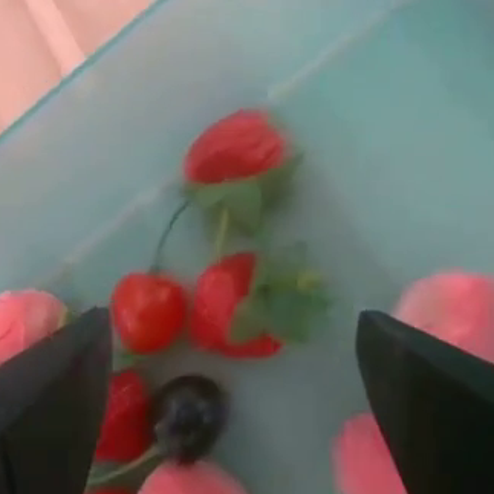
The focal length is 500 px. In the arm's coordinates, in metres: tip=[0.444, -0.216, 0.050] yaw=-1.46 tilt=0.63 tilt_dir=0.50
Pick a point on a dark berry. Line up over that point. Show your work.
Dark berry: at (190, 413)
Spot straight below the gripper: (261, 348)
Error right in the picture ≈ -0.022 m
Error up in the picture ≈ -0.019 m
Picture right, in the arm's axes = (cos(yaw), sin(yaw)) = (cos(-1.46), sin(-1.46)) = (0.111, -0.994)
Picture up, in the arm's axes = (-sin(yaw), cos(yaw)) = (0.994, 0.111)
Move = error right × picture right + error up × picture up = -0.022 × (0.111, -0.994) + (-0.019) × (0.994, 0.111) = (-0.021, 0.020) m
Target = tip + move = (0.444, -0.216) + (-0.021, 0.020) = (0.423, -0.196) m
Length of the move = √((-0.021)² + 0.020²) = 0.029 m
Already lined up (within 0.02 m)? 0.029 ≥ 0.02, so no
